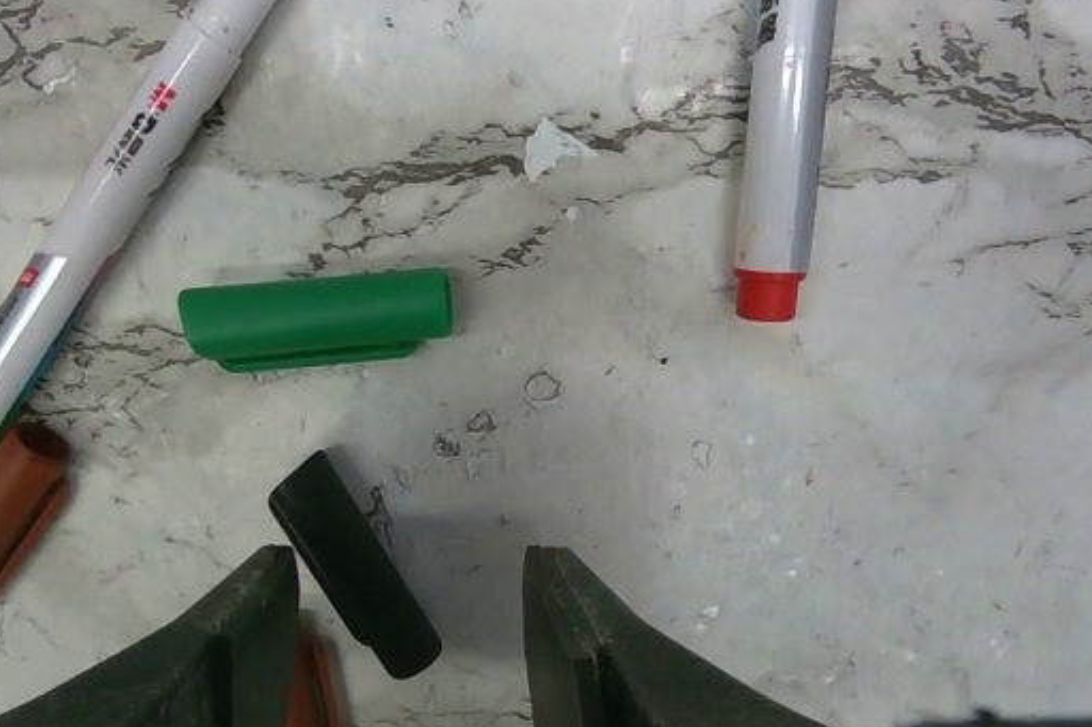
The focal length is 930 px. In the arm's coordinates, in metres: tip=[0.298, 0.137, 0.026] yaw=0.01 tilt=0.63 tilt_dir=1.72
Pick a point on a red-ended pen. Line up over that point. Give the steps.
Red-ended pen: at (764, 286)
Going straight down, the gripper lands at: (422, 538)
Error right in the picture: about 0.052 m
Error up in the picture: about 0.044 m
Picture right, in the arm's axes = (cos(yaw), sin(yaw)) = (cos(0.01), sin(0.01)) = (1.000, 0.010)
Picture up, in the arm's axes = (-sin(yaw), cos(yaw)) = (-0.010, 1.000)
Move = error right * picture right + error up * picture up = 0.052 * (1.000, 0.010) + 0.044 * (-0.010, 1.000) = (0.052, 0.045) m
Target = tip + move = (0.298, 0.137) + (0.052, 0.045) = (0.350, 0.182) m
Length of the move = sqrt(0.052^2 + 0.045^2) = 0.069 m
Lined up before moving (within 0.02 m)? 0.069 >= 0.02, so no
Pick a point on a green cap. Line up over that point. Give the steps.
Green cap: at (338, 318)
Going straight down, the gripper lands at: (422, 538)
Error right in the picture: about -0.011 m
Error up in the picture: about 0.039 m
Picture right, in the arm's axes = (cos(yaw), sin(yaw)) = (cos(0.01), sin(0.01)) = (1.000, 0.010)
Picture up, in the arm's axes = (-sin(yaw), cos(yaw)) = (-0.010, 1.000)
Move = error right * picture right + error up * picture up = -0.011 * (1.000, 0.010) + 0.039 * (-0.010, 1.000) = (-0.011, 0.039) m
Target = tip + move = (0.298, 0.137) + (-0.011, 0.039) = (0.287, 0.176) m
Length of the move = sqrt((-0.011)^2 + 0.039^2) = 0.041 m
Lined up before moving (within 0.02 m)? 0.041 >= 0.02, so no
